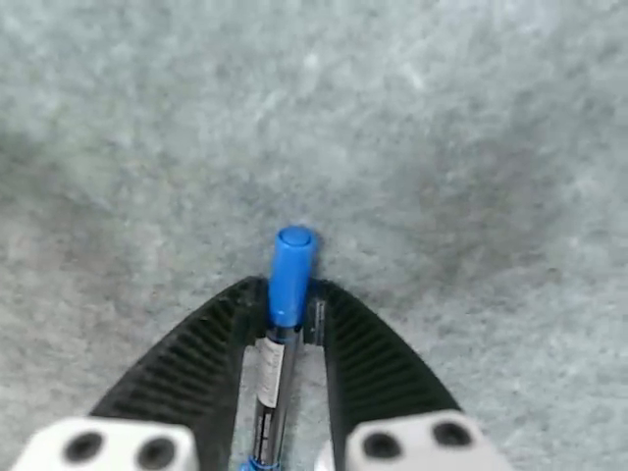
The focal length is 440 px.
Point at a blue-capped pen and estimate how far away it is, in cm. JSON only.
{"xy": [291, 270], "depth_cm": 11.8}
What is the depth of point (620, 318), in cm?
12.5
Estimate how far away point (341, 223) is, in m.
0.114
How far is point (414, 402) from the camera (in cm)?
8.7
